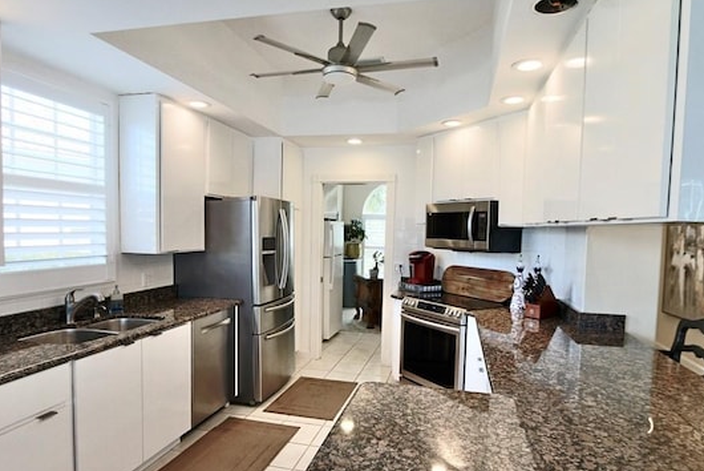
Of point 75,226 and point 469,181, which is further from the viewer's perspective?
point 469,181

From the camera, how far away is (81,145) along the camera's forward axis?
8.57 ft

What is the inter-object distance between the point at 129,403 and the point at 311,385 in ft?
6.19

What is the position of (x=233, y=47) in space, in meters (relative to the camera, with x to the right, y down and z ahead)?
(-0.91, -1.43, 3.18)

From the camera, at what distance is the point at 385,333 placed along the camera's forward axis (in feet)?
14.4

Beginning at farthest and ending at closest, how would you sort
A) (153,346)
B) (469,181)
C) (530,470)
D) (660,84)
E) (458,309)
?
(469,181) → (458,309) → (153,346) → (660,84) → (530,470)

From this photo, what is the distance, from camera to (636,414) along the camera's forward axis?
1205 millimetres

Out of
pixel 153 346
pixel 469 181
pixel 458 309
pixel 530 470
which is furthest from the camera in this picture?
pixel 469 181

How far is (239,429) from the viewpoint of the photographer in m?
3.00

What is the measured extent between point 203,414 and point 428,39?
3.21 metres

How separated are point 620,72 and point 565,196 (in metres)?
0.72

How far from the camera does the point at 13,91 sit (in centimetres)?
220

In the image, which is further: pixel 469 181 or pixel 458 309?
pixel 469 181

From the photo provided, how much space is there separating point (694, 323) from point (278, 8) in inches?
98.0

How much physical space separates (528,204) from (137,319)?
2.73 meters

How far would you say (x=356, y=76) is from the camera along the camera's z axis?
8.40 ft

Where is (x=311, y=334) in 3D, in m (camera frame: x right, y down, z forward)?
(-0.47, 1.15, 4.69)

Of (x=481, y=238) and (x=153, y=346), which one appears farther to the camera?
(x=481, y=238)

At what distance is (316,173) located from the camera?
15.3 ft

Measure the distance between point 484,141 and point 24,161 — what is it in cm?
310

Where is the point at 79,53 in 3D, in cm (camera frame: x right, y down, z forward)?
(-146, -97, 223)

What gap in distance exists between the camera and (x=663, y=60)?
1071mm

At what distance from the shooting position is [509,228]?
11.0 feet
